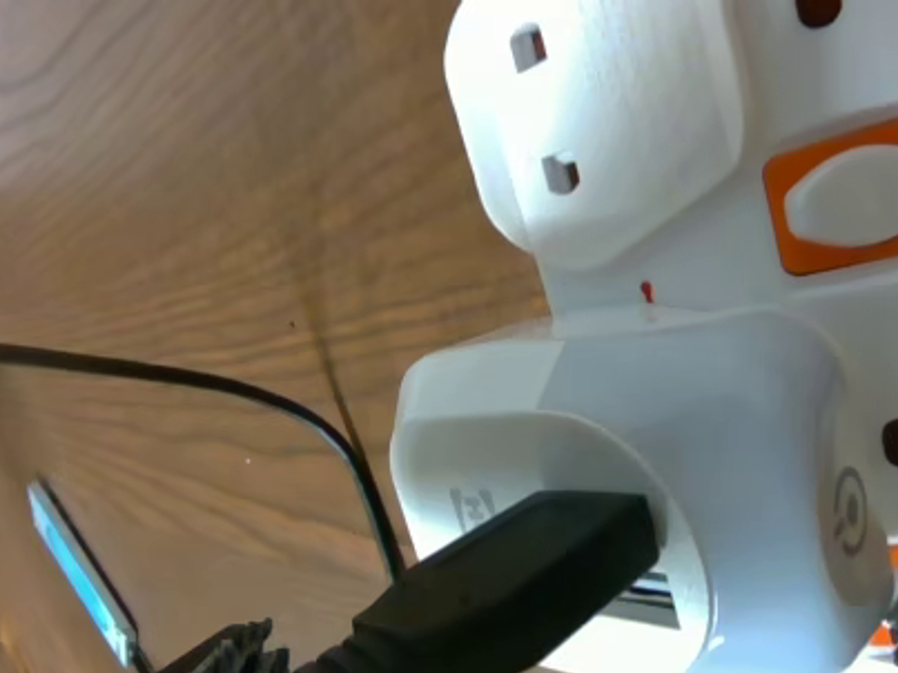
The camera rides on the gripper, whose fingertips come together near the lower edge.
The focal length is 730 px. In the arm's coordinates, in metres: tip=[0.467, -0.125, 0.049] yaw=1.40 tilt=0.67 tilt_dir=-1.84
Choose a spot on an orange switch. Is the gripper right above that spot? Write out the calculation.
Orange switch: at (861, 154)
Where the gripper would land: (562, 658)
Error right in the image ≈ 0.019 m
Error up in the image ≈ 0.063 m
Image right, in the arm's axes = (cos(yaw), sin(yaw)) = (cos(1.40), sin(1.40)) = (0.170, 0.985)
Image up, in the arm's axes = (-sin(yaw), cos(yaw)) = (-0.985, 0.170)
Move = error right × image right + error up × image up = 0.019 × (0.170, 0.985) + 0.063 × (-0.985, 0.170) = (-0.059, 0.029) m
Target = tip + move = (0.467, -0.125) + (-0.059, 0.029) = (0.408, -0.096) m
Length of the move = √((-0.059)² + 0.029²) = 0.066 m
Lined up (within 0.02 m)? 0.066 ≥ 0.02, so no
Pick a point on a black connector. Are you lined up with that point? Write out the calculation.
Black connector: at (493, 600)
Where the gripper would land: (562, 658)
Error right in the image ≈ 0.010 m (measured parallel to the ground, though from here the point appears left of the landing spot)
Error up in the image ≈ 0.028 m
Image right, in the arm's axes = (cos(yaw), sin(yaw)) = (cos(1.40), sin(1.40)) = (0.170, 0.985)
Image up, in the arm's axes = (-sin(yaw), cos(yaw)) = (-0.985, 0.170)
Move = error right × image right + error up × image up = 0.010 × (0.170, 0.985) + 0.028 × (-0.985, 0.170) = (-0.026, 0.015) m
Target = tip + move = (0.467, -0.125) + (-0.026, 0.015) = (0.441, -0.110) m
Length of the move = √((-0.026)² + 0.015²) = 0.030 m
Lined up (within 0.02 m)? 0.030 ≥ 0.02, so no
